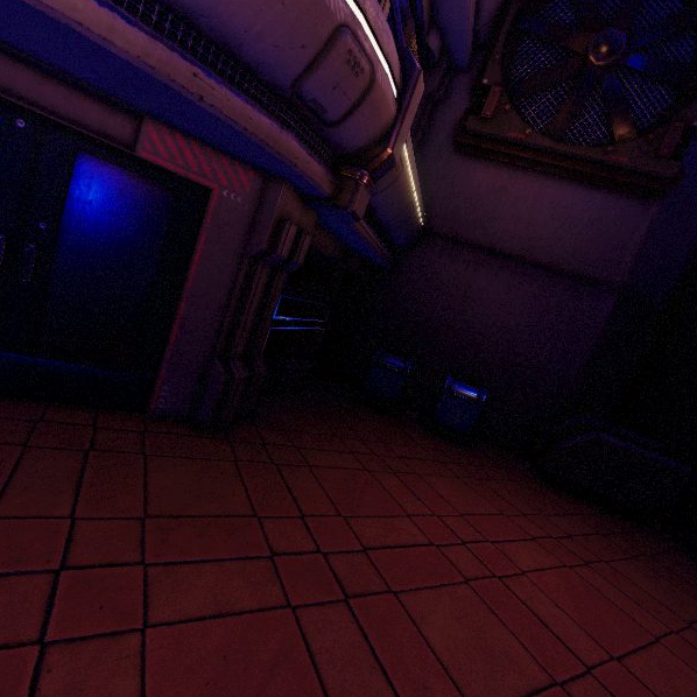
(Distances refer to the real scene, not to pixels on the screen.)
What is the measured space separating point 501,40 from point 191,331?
833cm

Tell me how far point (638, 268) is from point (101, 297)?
9.80m

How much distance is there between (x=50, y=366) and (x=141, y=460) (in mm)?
1403

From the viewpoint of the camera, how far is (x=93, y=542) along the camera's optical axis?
2378mm

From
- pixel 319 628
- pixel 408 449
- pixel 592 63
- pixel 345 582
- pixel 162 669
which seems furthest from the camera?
pixel 592 63

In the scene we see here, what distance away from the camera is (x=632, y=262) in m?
7.92

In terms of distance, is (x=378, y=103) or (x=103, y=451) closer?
(x=103, y=451)

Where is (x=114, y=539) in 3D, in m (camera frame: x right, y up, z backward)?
(-1.56, -1.27, -2.46)

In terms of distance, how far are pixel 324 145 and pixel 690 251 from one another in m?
10.1

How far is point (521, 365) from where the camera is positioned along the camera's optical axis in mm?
8531

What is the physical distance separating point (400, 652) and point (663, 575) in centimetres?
477

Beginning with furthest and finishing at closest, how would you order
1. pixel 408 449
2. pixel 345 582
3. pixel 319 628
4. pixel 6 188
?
pixel 408 449 > pixel 6 188 > pixel 345 582 > pixel 319 628

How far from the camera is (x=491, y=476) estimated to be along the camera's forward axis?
6.40 metres

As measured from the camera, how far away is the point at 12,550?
2130 mm

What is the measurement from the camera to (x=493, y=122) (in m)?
7.58

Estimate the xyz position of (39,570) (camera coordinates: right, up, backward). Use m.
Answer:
(-1.75, -1.26, -2.08)

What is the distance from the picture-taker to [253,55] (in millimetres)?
2764

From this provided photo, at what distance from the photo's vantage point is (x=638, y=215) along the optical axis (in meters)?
7.84

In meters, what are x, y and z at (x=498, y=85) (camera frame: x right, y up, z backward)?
(2.99, 5.26, -7.53)

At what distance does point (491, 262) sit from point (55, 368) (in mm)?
8194

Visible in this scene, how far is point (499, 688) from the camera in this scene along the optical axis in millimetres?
2447

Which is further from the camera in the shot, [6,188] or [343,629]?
[6,188]

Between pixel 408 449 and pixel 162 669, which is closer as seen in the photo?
pixel 162 669
